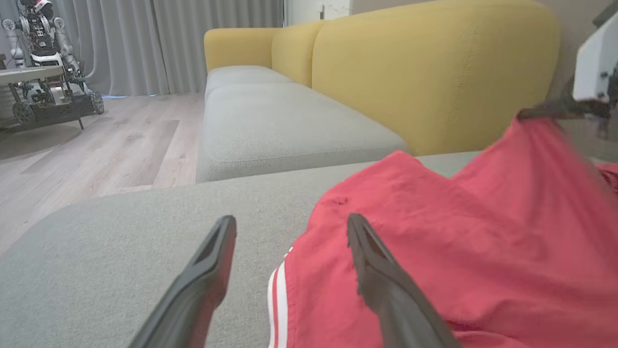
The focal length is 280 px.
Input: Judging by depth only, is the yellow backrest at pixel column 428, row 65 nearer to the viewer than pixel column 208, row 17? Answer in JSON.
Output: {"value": true}
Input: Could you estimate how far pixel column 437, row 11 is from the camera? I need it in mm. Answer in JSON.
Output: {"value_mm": 746}
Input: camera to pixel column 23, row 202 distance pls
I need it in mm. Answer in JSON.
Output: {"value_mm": 1065}
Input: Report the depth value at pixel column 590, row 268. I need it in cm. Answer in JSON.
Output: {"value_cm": 25.9}
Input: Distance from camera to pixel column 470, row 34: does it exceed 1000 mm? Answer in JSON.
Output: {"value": false}
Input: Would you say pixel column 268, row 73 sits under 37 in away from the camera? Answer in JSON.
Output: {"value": false}
